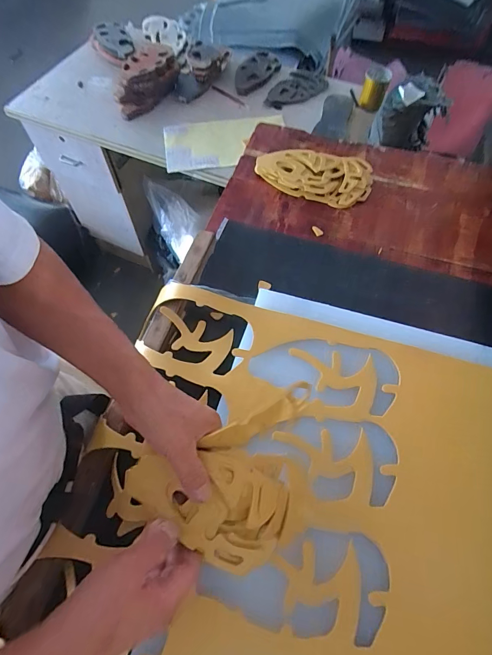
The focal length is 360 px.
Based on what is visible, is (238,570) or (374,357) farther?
(374,357)

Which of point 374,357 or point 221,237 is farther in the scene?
point 221,237

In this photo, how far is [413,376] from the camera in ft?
1.664

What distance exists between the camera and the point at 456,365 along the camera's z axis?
508mm

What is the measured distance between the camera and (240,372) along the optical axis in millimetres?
522

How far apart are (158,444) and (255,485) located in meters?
0.113

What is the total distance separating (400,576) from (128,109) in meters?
1.208

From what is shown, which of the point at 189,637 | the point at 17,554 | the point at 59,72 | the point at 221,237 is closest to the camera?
the point at 17,554

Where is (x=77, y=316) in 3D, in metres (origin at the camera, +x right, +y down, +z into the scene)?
(-0.169, -0.012, 0.365)

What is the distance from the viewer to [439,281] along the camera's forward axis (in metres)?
0.612

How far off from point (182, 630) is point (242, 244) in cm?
54.5

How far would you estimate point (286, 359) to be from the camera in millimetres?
533

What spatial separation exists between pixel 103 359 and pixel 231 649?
0.326 m

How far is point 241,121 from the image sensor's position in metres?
1.010

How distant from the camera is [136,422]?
1.239 ft

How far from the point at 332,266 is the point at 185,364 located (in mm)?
301

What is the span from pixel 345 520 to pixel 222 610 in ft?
0.538

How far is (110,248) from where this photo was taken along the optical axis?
164.0cm

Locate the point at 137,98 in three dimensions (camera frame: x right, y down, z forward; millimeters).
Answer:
(-320, -678, 1028)

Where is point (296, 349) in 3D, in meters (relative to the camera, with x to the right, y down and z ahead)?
(0.076, 0.031, 0.540)

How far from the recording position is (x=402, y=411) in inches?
19.41

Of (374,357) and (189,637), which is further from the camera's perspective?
(374,357)

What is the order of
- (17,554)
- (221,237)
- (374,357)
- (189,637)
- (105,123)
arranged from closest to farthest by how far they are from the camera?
1. (17,554)
2. (189,637)
3. (374,357)
4. (221,237)
5. (105,123)
